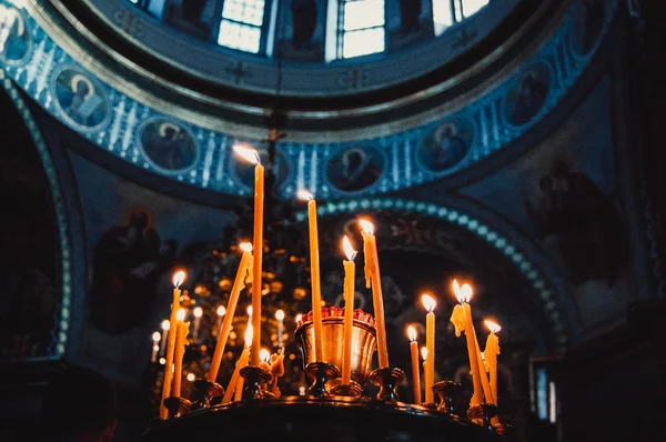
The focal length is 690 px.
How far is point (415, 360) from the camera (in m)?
2.710
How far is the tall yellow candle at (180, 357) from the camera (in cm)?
241.4
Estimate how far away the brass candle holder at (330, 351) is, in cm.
227.9
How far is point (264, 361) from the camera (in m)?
3.049
